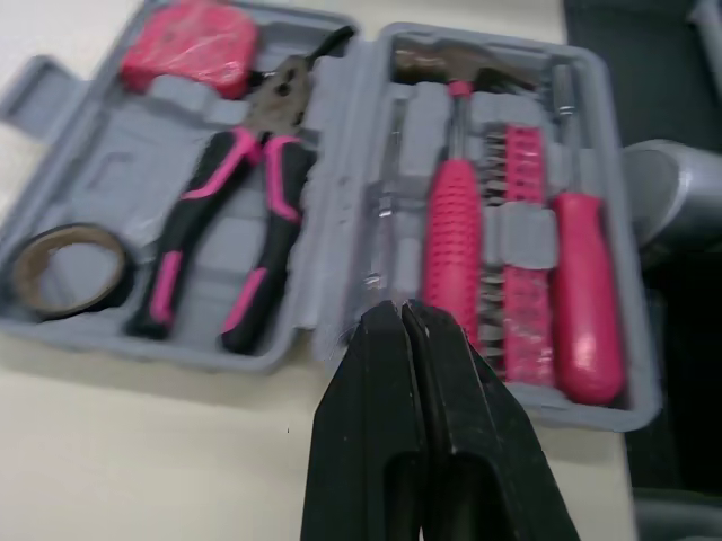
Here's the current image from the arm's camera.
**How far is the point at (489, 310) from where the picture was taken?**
It's roughly 6.7in from the lens.

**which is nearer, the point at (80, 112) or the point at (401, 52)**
Going with the point at (80, 112).

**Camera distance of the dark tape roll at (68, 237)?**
Estimated at 6.8in.

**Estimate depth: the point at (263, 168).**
7.7in, roughly.

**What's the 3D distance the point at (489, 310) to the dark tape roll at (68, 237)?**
6.6in

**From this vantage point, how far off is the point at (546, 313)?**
6.5in from the camera.

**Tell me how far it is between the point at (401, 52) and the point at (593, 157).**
4.3in or so.

